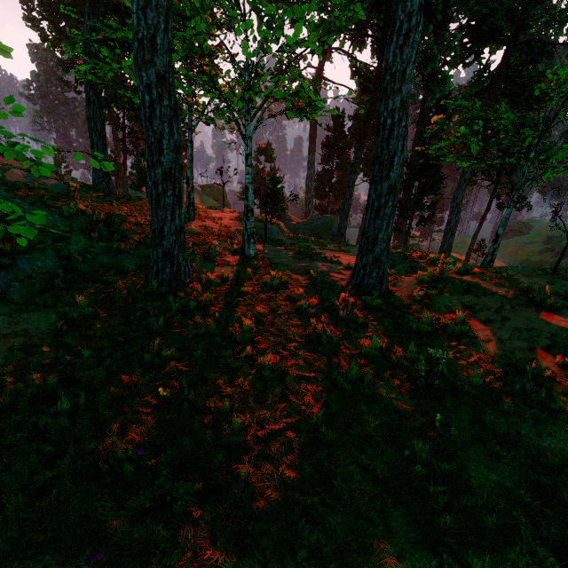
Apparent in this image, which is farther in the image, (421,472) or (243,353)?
(243,353)

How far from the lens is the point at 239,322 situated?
23.4ft

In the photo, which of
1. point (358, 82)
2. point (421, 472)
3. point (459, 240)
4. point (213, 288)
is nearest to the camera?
point (421, 472)

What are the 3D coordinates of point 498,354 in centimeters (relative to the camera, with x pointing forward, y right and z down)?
(614, 463, 153)

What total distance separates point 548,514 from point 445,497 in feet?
3.99

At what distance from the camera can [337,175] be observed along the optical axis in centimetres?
7675

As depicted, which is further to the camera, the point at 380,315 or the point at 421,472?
the point at 380,315

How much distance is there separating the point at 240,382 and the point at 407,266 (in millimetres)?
10495

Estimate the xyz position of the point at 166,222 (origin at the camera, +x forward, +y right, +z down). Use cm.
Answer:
(787, -326, -171)

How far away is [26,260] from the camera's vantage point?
26.8ft

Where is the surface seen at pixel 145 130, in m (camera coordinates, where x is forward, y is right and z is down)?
(7.06, -3.45, -3.83)

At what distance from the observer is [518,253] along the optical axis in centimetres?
5978

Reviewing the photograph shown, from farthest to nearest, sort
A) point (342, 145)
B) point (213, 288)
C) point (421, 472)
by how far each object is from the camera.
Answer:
point (342, 145) > point (213, 288) > point (421, 472)

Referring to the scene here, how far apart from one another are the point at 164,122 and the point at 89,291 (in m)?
5.11

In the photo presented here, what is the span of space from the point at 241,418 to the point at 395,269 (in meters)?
10.8

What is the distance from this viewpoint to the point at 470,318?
308 inches

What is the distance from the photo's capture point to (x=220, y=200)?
217 feet

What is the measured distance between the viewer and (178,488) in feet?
10.5

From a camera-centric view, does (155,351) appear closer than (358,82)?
Yes

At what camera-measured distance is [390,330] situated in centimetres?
715

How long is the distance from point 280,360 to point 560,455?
173 inches

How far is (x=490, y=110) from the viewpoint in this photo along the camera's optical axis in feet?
34.0

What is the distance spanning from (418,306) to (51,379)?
8.68m
